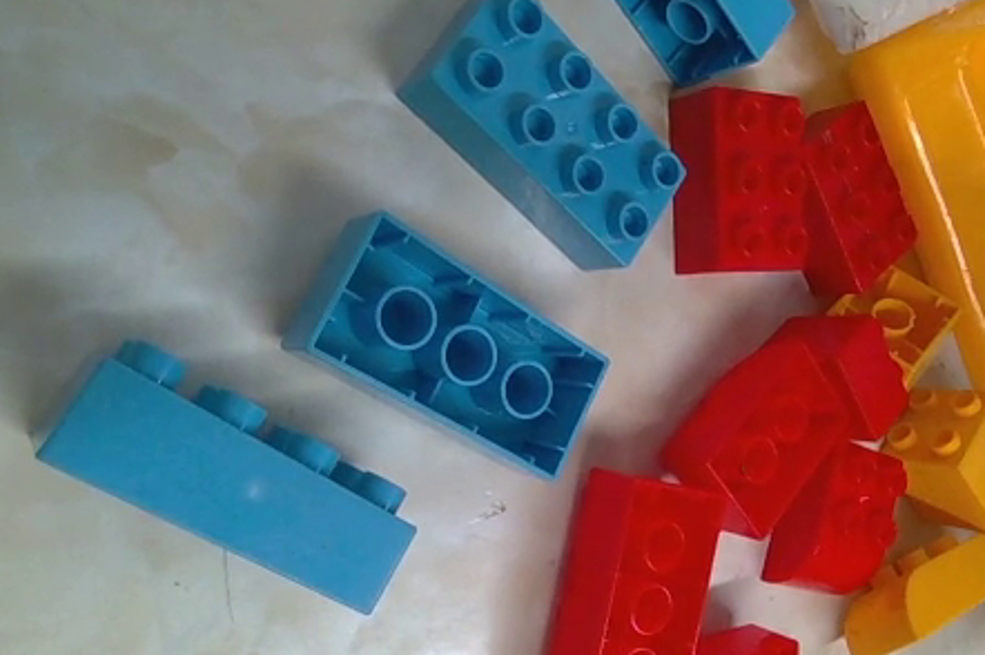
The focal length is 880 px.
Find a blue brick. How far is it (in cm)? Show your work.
Pixel: (277, 500)
Opposite edges: (76, 393), (401, 555)
Size in pixels = √((401 − 76)² + (555 − 393)²) = 363 px
Real size ≈ 6.3 cm
Distance = focal length × real size ÷ size in pixels = 880 × 6.3 ÷ 363 = 15.3 cm
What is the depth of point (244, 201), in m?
0.180
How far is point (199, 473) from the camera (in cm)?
14.8
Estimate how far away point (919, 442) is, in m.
0.291
